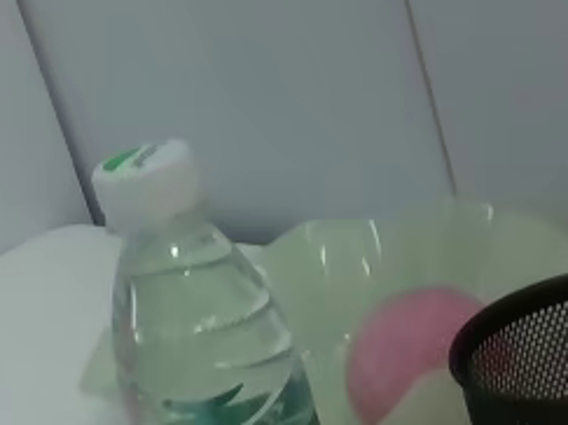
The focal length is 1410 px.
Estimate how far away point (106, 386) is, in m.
0.612
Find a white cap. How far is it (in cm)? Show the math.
Location: (146, 183)
Edge pixels: (101, 203), (198, 167)
Size in pixels = sqrt((198 - 101)^2 + (203 - 167)^2) = 103 px
Real size: about 3.1 cm
Distance from the camera = focal length * real size / size in pixels = 1410 * 3.1 / 103 = 42.4 cm
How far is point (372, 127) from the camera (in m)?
0.758
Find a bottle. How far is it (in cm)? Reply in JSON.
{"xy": [218, 402], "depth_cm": 43.7}
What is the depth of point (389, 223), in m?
0.688
